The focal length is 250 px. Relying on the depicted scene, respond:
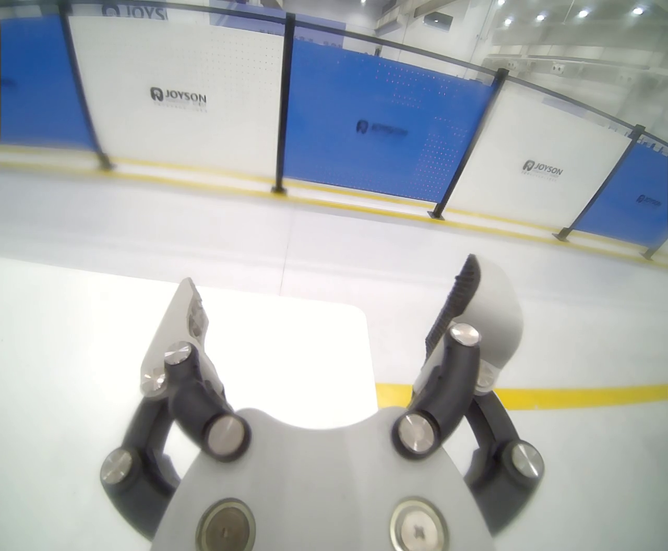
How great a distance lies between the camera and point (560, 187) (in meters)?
2.110

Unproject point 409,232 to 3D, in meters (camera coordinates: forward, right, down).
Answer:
(1.924, 0.617, -0.249)

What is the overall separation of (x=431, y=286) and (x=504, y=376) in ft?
1.935

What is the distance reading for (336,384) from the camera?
0.372m

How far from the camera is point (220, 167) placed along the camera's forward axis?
6.577 feet

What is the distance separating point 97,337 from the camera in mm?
363

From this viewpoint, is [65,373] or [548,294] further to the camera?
[548,294]

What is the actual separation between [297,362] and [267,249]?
3.995 ft

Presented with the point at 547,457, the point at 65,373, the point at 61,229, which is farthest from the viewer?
the point at 61,229

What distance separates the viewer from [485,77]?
5.352ft

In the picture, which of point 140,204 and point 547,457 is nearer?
point 547,457

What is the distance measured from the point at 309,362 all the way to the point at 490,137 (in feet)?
7.357

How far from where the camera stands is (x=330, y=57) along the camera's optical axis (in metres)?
1.542

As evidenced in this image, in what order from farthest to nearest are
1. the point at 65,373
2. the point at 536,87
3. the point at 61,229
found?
the point at 536,87, the point at 61,229, the point at 65,373

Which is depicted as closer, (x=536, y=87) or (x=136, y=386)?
(x=136, y=386)

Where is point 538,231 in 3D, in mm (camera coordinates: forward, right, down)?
(2311, 2010, -314)

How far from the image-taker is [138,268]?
1.283 m

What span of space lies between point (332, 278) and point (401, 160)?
1181 mm

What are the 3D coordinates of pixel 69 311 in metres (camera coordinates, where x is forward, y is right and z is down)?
(0.385, -0.423, 0.076)

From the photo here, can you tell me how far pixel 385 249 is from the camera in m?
1.722

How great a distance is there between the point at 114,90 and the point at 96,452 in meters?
2.321

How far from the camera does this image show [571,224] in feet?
7.701

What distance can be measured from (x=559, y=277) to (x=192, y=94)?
299.2 cm
